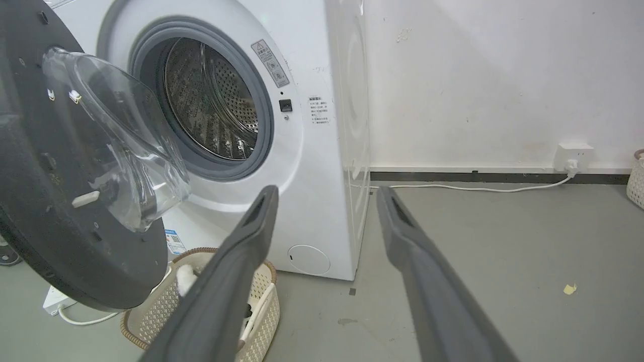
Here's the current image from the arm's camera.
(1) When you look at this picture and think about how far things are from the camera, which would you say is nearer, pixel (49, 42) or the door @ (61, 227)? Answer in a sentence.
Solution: The door @ (61, 227) is closer to the camera.
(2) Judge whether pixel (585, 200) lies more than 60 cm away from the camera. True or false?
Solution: true
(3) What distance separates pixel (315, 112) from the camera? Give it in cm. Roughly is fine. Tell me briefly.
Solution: 43 cm from the camera.
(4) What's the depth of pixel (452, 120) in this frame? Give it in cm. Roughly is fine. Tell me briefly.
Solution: Close to 87 cm.
